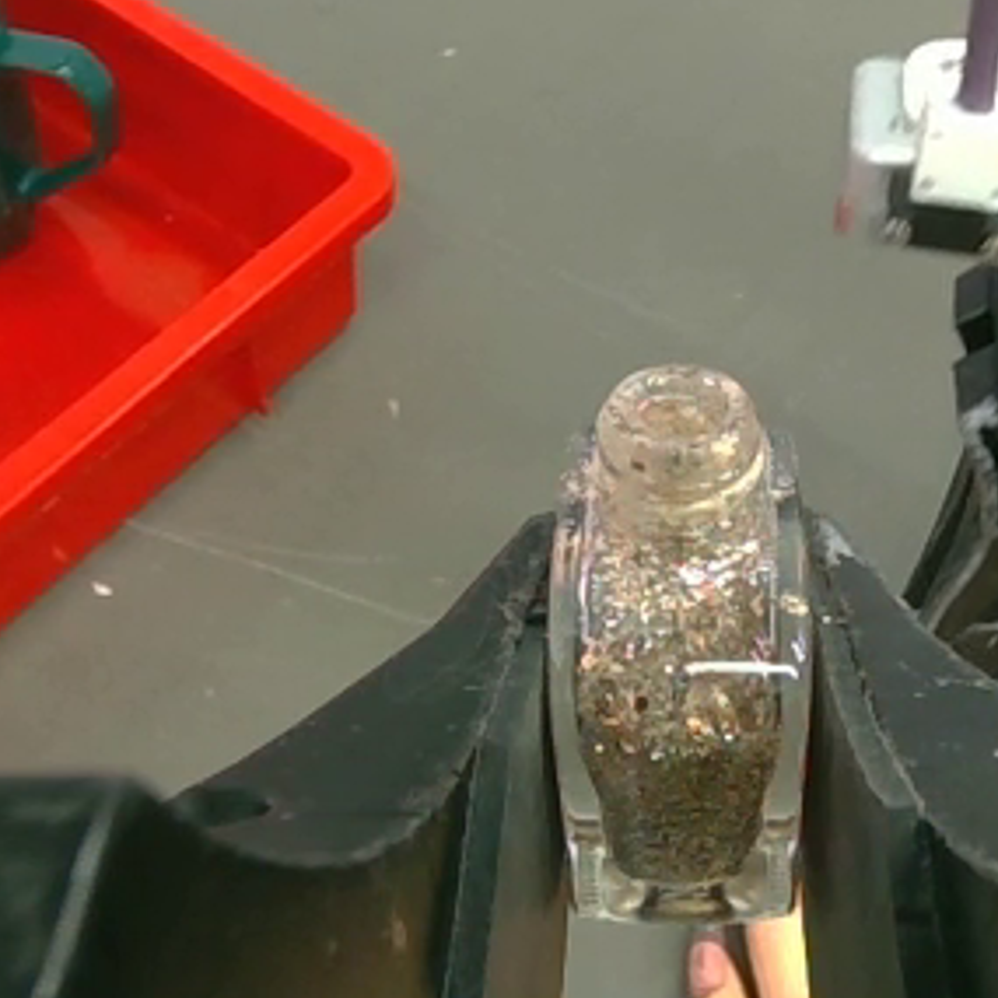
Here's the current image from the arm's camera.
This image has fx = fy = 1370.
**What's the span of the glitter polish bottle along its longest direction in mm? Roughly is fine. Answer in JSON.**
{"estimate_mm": 47}

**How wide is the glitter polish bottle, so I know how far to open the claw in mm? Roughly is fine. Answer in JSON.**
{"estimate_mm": 20}

